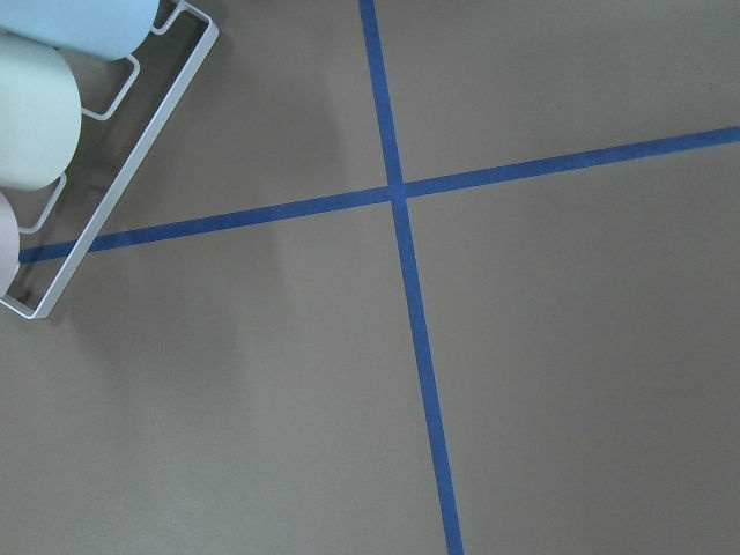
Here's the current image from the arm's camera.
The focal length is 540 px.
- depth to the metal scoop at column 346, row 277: can't see any metal scoop
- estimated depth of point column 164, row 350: 35 centimetres
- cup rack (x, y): column 145, row 141
